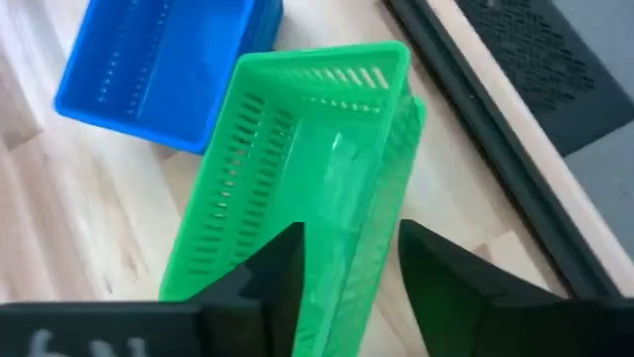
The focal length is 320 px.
<question>Measured only along the gripper's pointing direction, how far away from the fingertips is the top green basket seen at (x=297, y=149)? Use a full sentence.</question>
<answer>Only counting the approach direction, the top green basket seen at (x=297, y=149) is forward of the fingertip plane by 5.0 inches.</answer>
<question>Estimate the left/right move needed to align the gripper with the top green basket seen at (x=297, y=149). Use a full sentence.</question>
<answer>Taken left-right from the claw, the top green basket seen at (x=297, y=149) is located 1.0 inches to the left.</answer>
